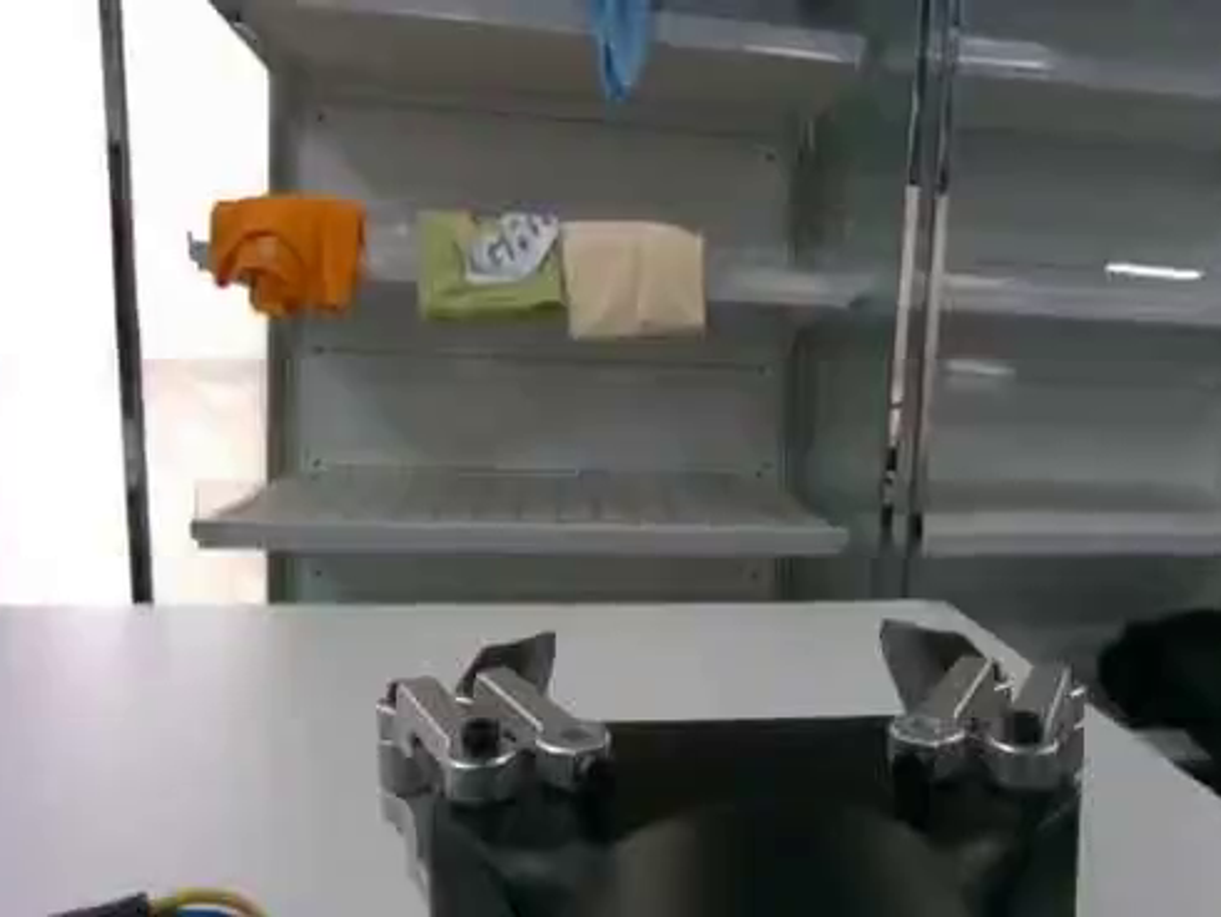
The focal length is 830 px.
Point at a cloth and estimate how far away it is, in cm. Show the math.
Location: (282, 237)
Opposite edges: (210, 255), (360, 255)
Apparent span = 360 − 210 = 150 px
Physical span ≈ 18.7 cm
Depth = focal length × physical span ÷ apparent span = 830 × 18.7 ÷ 150 = 103.5 cm
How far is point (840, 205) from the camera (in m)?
1.32
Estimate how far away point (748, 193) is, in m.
1.53
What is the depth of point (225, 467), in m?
1.64
